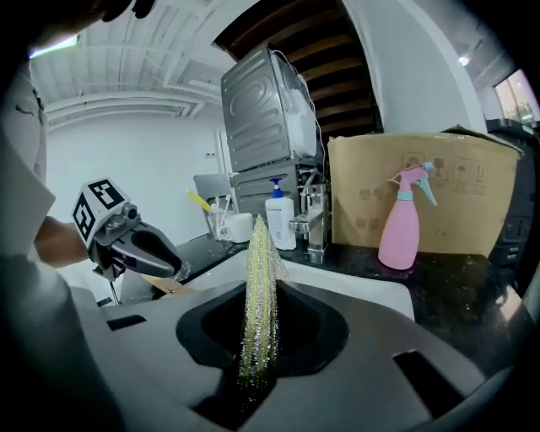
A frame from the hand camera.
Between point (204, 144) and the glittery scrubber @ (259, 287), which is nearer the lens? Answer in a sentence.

Between the glittery scrubber @ (259, 287) and point (204, 144), the one more in the foreground is the glittery scrubber @ (259, 287).

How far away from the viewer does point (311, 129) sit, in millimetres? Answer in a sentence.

Point (311, 129) has a depth from the camera of 707 millimetres.

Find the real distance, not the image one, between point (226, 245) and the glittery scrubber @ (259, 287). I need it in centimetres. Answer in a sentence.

Measured point to point, point (226, 245) and the glittery scrubber @ (259, 287) are 39 centimetres apart.

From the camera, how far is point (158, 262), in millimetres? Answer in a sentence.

In camera coordinates, point (158, 262) has a depth of 143 millimetres.

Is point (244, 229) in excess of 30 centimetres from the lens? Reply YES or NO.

YES

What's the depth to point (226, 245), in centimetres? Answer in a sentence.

The range from the camera to point (226, 245) is 43 centimetres.

